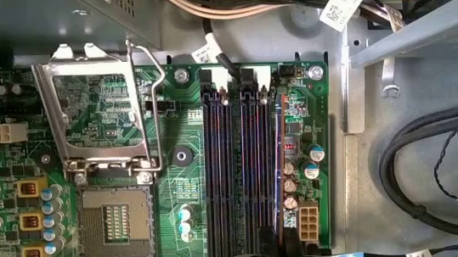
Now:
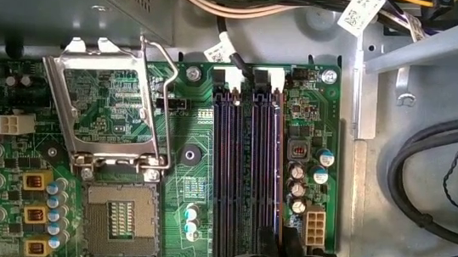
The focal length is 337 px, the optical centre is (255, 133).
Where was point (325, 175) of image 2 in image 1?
[316, 171]
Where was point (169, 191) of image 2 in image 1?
[162, 192]
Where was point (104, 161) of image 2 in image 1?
[97, 166]
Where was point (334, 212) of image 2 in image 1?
[327, 207]
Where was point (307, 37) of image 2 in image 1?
[292, 35]
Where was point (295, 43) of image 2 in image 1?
[281, 41]
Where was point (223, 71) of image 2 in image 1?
[209, 71]
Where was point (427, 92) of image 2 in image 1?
[414, 85]
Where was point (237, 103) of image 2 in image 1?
[225, 102]
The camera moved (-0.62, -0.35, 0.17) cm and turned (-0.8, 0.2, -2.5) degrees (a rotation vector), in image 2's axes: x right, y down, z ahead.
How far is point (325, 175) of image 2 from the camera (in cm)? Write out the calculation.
Same point in image 1: (316, 171)
Lens distortion: small
Without the rotation = (316, 171) rotated by (0.8, -0.2, 2.5) degrees = (313, 169)
Disparity in x = 313 - 325 = -12 px
Pixels from centre = 313 - 255 = 58 px
Depth = (focal length * move right - pixels from centre * move ahead) / disparity = (337 * (-0.62) - 58 * 0.17) / (-12) = (-208.94 - 9.86) / (-12) = -218.8 / (-12) = 18.2 cm
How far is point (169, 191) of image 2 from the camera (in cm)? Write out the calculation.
Same point in image 1: (162, 192)
Lens distortion: small
Without the rotation = (162, 192) rotated by (0.8, -0.2, 2.5) degrees = (159, 183)
Disparity in x = 159 - 169 = -10 px
Pixels from centre = 159 - 255 = -96 px
Depth = (focal length * move right - pixels from centre * move ahead) / disparity = (337 * (-0.62) - (-96) * 0.17) / (-10) = (-208.94 - (-16.32)) / (-10) = -192.62 / (-10) = 19.3 cm
